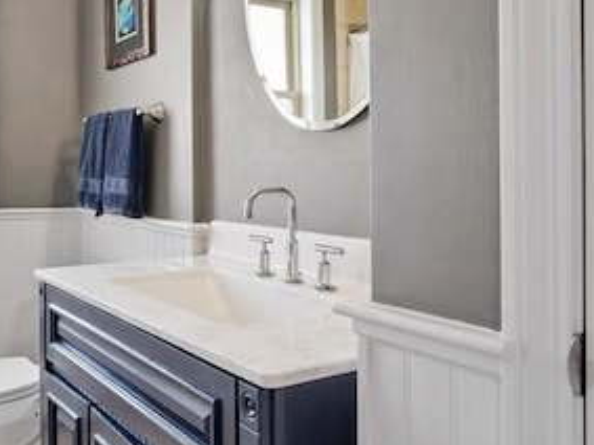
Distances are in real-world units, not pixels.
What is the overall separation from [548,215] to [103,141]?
186 centimetres

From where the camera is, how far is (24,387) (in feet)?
6.53

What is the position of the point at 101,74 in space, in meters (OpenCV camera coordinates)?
(-0.85, -0.64, 2.50)

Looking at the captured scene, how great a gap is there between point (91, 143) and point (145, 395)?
1.44 meters

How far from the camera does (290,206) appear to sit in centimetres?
153

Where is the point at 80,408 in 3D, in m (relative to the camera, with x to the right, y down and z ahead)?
(-0.51, 0.44, 1.40)

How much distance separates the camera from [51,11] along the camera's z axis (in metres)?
2.56

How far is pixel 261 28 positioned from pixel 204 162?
48 centimetres

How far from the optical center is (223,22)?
189 cm

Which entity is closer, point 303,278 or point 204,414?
point 204,414

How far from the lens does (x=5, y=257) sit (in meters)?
2.51

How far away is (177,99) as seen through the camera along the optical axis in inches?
79.8

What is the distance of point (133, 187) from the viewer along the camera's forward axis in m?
2.11

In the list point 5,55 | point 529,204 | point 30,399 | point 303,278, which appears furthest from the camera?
point 5,55

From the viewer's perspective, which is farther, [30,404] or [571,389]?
[30,404]

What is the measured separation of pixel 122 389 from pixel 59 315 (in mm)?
380

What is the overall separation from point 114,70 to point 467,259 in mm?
1956

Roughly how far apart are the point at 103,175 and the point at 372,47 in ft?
5.20

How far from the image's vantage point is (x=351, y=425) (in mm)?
1000

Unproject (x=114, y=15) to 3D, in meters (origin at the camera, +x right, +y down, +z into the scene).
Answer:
(-0.74, -0.84, 2.33)

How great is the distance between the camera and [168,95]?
207 centimetres

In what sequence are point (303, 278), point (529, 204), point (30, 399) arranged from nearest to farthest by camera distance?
point (529, 204) → point (303, 278) → point (30, 399)

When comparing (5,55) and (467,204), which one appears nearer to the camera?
(467,204)
